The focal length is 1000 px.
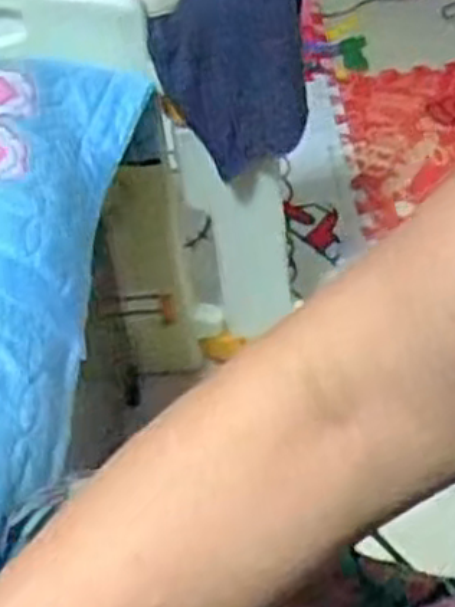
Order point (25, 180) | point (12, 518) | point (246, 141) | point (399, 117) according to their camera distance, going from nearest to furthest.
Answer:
point (12, 518) < point (25, 180) < point (246, 141) < point (399, 117)

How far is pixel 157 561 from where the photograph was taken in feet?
1.151

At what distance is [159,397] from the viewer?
1336 millimetres

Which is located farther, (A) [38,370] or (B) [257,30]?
(B) [257,30]

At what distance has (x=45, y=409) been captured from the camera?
0.713 metres

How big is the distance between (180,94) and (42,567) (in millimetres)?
725

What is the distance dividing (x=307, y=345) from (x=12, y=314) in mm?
427

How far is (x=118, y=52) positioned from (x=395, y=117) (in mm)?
821

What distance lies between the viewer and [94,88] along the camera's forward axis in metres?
0.987

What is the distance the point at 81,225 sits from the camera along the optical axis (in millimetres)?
861

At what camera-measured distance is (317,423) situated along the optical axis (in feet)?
1.162

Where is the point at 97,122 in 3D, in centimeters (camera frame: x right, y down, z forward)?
(-12.8, -17.8, 97.3)

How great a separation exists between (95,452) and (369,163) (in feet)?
2.232

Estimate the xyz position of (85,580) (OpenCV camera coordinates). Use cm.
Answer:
(-4.8, 9.2, 35.1)

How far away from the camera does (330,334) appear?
0.353 meters

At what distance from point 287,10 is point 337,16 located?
40.39 inches

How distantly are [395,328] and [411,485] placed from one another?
0.210 feet

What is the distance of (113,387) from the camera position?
1.298m

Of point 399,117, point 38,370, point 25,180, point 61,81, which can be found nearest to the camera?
point 38,370

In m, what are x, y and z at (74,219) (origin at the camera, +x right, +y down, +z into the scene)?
(-0.131, -0.073, 0.856)

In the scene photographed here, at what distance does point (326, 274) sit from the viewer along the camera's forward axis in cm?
151.0

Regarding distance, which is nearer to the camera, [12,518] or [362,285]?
[362,285]

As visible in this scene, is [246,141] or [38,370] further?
[246,141]
